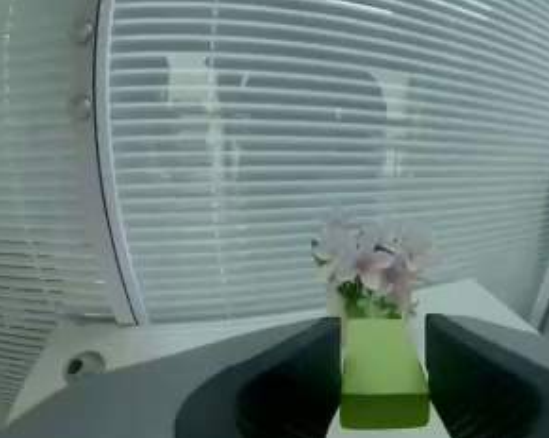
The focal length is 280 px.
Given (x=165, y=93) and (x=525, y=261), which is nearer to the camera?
(x=165, y=93)

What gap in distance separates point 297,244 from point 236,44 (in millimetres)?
313

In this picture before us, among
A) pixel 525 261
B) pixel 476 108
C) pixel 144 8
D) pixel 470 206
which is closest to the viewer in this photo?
pixel 144 8

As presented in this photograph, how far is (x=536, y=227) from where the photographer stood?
535mm

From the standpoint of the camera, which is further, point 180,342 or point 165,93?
point 180,342

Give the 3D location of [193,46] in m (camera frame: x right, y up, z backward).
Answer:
(-0.122, 0.222, -0.359)

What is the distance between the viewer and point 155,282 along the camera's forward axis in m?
0.481

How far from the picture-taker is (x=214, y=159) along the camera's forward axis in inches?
16.45

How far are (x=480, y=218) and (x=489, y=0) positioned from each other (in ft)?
1.486

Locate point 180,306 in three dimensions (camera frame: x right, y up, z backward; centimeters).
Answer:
(-16.2, -14.6, -50.0)

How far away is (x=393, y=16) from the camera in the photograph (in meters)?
0.344

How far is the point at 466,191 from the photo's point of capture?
0.470m

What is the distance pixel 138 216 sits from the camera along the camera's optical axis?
1.444 ft

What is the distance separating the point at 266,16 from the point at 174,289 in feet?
1.422

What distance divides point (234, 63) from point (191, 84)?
64mm

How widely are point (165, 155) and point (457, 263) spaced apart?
1.934 feet

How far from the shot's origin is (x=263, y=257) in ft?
1.576

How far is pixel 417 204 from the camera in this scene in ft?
1.543

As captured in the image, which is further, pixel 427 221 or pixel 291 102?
pixel 427 221

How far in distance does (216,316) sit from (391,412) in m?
0.451

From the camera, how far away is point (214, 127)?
401mm

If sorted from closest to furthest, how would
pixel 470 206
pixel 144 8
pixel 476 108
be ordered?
1. pixel 144 8
2. pixel 476 108
3. pixel 470 206

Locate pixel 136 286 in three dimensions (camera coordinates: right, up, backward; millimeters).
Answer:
(-226, -108, -479)
